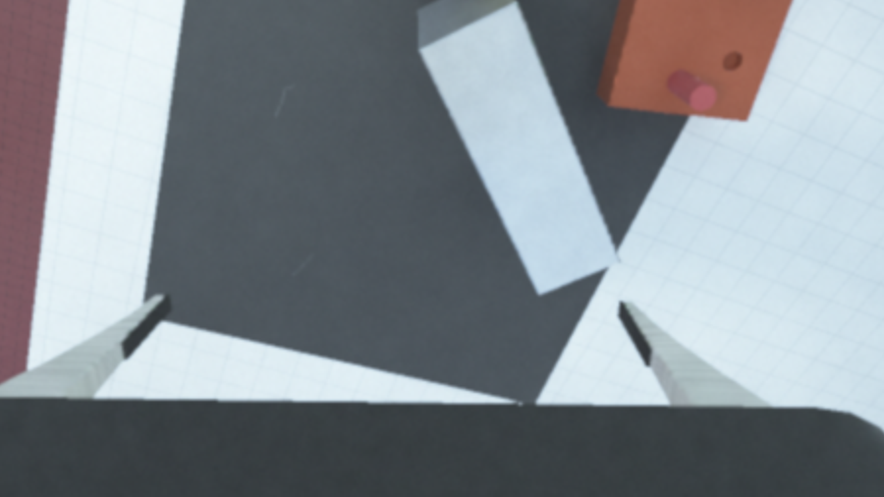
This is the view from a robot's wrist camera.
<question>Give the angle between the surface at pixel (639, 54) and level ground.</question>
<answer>0°</answer>
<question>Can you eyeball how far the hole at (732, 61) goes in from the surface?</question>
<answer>0.5cm</answer>
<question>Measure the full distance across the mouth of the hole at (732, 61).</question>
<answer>0.9cm</answer>
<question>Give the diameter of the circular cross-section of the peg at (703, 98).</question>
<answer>1.1cm</answer>
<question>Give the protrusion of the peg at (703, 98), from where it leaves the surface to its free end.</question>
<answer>2.7cm</answer>
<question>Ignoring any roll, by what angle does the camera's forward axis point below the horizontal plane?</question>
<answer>59°</answer>
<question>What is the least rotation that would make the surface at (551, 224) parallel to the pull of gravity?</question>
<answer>90°</answer>
